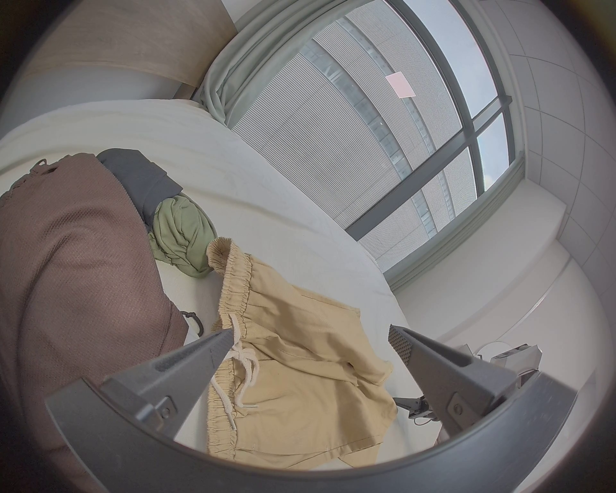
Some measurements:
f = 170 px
What's the depth to the surface at (436,273)?
A: 141.1 inches
B: 66.7 inches
Answer: B: 66.7 inches
does the surface at (306,100) sit closer to the lens than the surface at (178,296) does
A: No
B: Yes
Answer: A: No
10 inches: is the surface at (252,287) farther than that from the camera?
A: Yes
B: No
Answer: B: No
